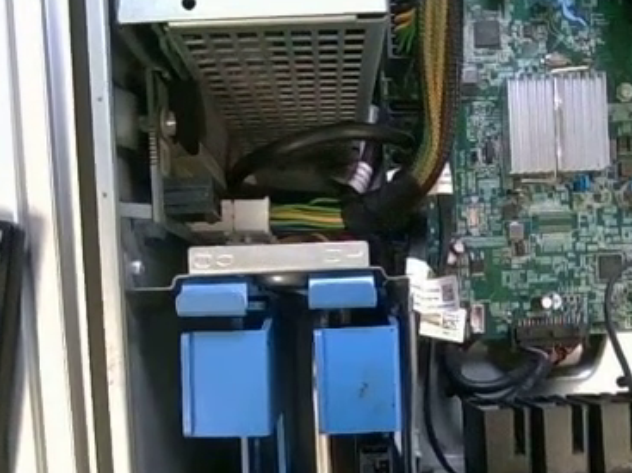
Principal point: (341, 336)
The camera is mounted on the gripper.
Locate the finned silver heatsink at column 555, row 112 in 3D relative to the camera. Output x, y, z in centimetres, where the axes are x right, y down, z forward.
(9.4, -9.8, 29.6)
